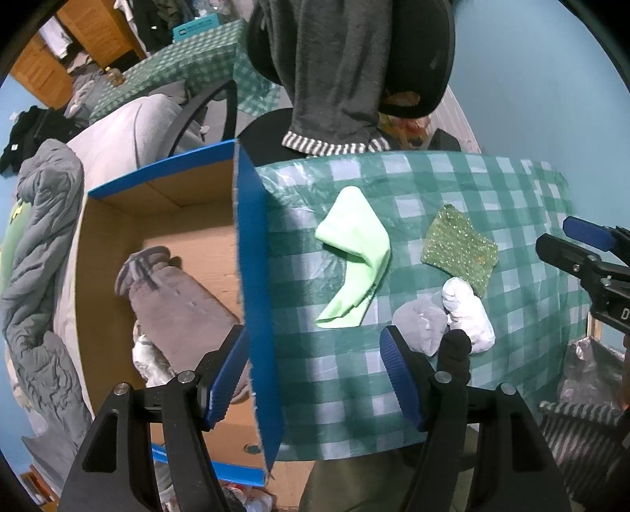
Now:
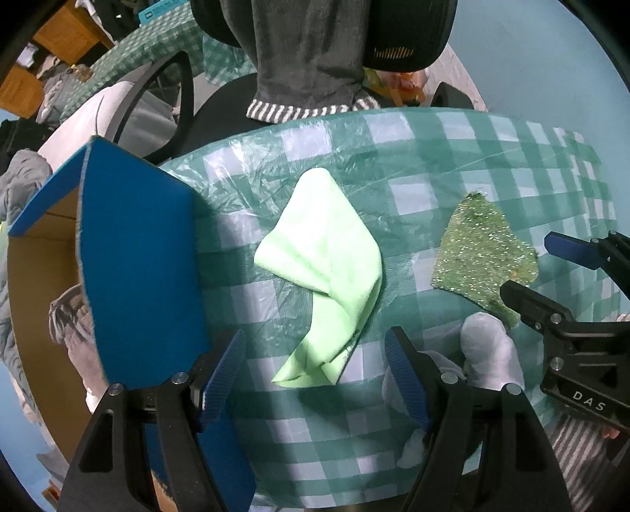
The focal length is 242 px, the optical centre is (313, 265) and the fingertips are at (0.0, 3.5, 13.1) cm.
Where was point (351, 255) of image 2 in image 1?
[373, 238]
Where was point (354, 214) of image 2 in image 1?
[374, 214]
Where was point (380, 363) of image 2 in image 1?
[389, 312]
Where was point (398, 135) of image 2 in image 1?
[401, 169]
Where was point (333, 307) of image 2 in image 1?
[360, 269]
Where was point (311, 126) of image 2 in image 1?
[348, 159]
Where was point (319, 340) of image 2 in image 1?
[350, 291]
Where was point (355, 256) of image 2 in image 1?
[375, 238]
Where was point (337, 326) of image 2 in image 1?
[363, 280]
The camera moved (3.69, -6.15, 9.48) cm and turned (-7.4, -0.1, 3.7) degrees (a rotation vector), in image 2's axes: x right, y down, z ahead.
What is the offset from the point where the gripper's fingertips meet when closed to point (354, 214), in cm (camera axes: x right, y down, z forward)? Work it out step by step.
Match in image 1: (374, 214)
Lens distortion: small
Corrected for the turn = (374, 214) rotated by (7.4, 0.1, -3.7) degrees = (372, 176)
Shift in y = 176 - 214 = -38 px
Pixels from centre = 176 - 265 = -89 px
Depth = (focal length * move down - pixels from centre * move ahead) / shift = (242 * (-6.15) - (-89) * 9.48) / (-38) = (-1488.3 - (-843.72)) / (-38) = -644.58 / (-38) = 17.0 cm
Right of the camera = (x - centre x) * depth / focal length = (354 - 313) * 17.0 / 242 = 2.9 cm
Down from the camera = (y - centre y) * depth / focal length = (214 - 265) * 17.0 / 242 = -3.6 cm
Offset = (right, down, depth) - fingertips = (2.9, -3.6, 17.0) - (0.0, 3.5, 13.1) = (2.9, -7.1, 3.9) cm
Would closing now pinch that exact spot? no
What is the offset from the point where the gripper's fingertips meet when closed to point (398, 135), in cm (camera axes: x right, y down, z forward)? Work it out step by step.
Match in image 1: (401, 169)
Lens distortion: noticeable, but triangulation still works here
Corrected for the turn = (401, 169) rotated by (7.4, 0.1, -3.7) degrees = (399, 125)
Shift in y = 125 - 135 = -10 px
Pixels from centre = 125 - 265 = -140 px
Depth = (focal length * move down - pixels from centre * move ahead) / shift = (242 * (-6.15) - (-140) * 9.48) / (-10) = (-1488.3 - (-1327.2)) / (-10) = -161.1 / (-10) = 16.1 cm
Right of the camera ~ 6.6 cm
Down from the camera ~ -10.2 cm
Offset = (right, down, depth) - fingertips = (6.6, -10.2, 16.1) - (0.0, 3.5, 13.1) = (6.6, -13.7, 3.0) cm
Would closing now pinch that exact spot? no
